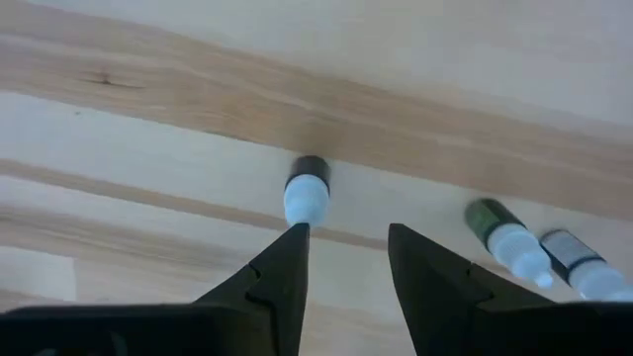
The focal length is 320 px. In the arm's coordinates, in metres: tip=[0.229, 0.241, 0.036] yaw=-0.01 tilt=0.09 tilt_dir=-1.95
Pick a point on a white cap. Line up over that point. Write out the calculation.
White cap: at (306, 193)
Spot straight below the gripper: (343, 172)
Gap right in the image ≈ -0.015 m
Gap up in the image ≈ 0.006 m (measured in the arm's xy plane; from this camera angle, the point appears below the landing spot)
Image right, in the arm's axes = (cos(yaw), sin(yaw)) = (cos(-0.01), sin(-0.01)) = (1.000, -0.010)
Image up, in the arm's axes = (-sin(yaw), cos(yaw)) = (0.010, 1.000)
Move = gap right * image right + gap up * image up = -0.015 * (1.000, -0.010) + 0.006 * (0.010, 1.000) = (-0.015, 0.006) m
Target = tip + move = (0.229, 0.241) + (-0.015, 0.006) = (0.214, 0.247) m
Length of the move = sqrt((-0.015)^2 + 0.006^2) = 0.016 m
Lined up before moving (within 0.02 m)? 0.016 < 0.02, so yes
